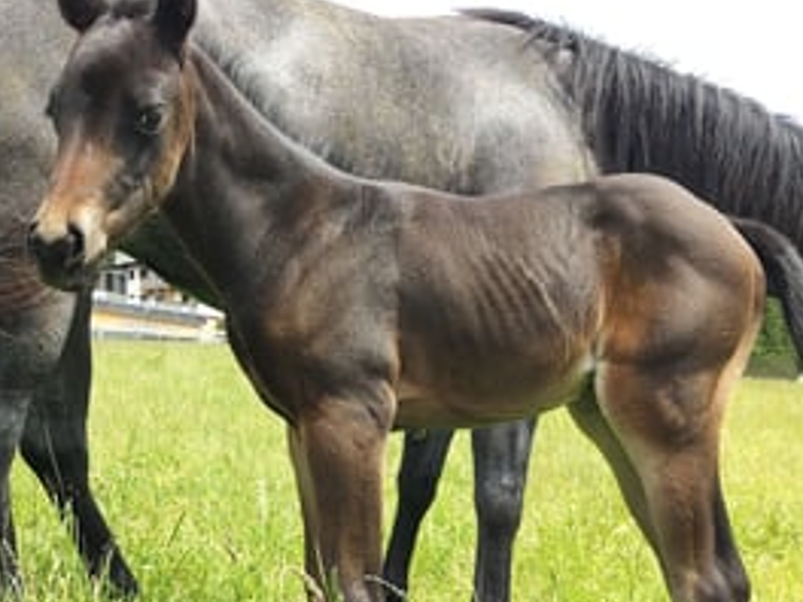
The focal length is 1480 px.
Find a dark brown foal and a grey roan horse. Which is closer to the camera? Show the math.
Dark brown foal: at (418, 326), depth: about 187.1 cm
Grey roan horse: at (308, 65), depth: about 257.0 cm
Depths: 187.1 < 257.0
Answer: dark brown foal
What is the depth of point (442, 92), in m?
2.521
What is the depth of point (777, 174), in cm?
234.7
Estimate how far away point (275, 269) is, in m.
1.889
